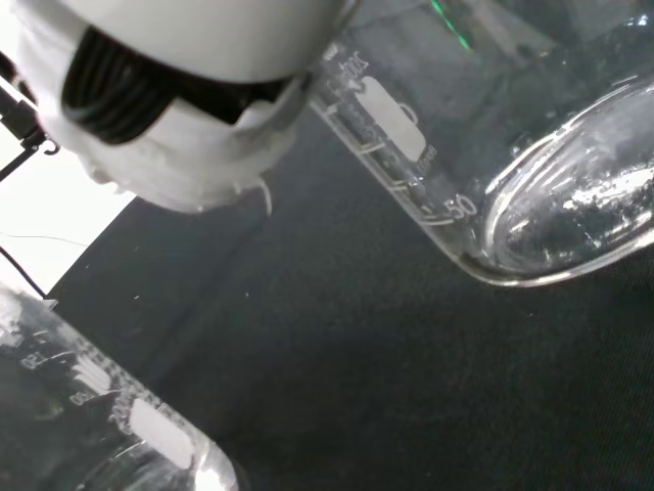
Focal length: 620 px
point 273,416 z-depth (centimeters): 18.7
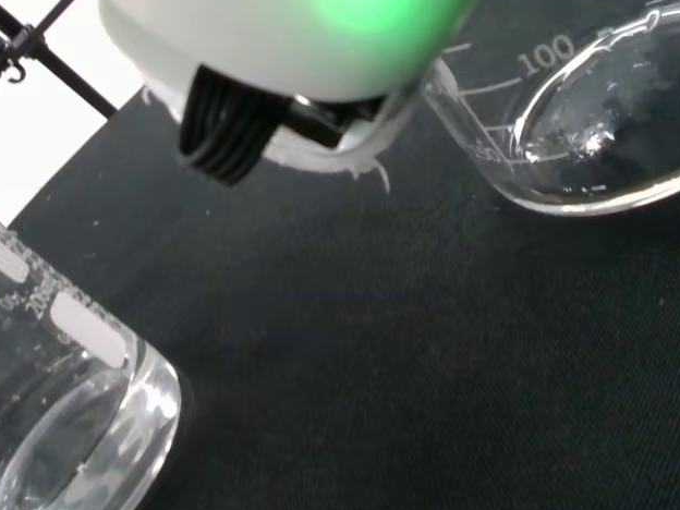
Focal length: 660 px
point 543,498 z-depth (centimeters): 9.6
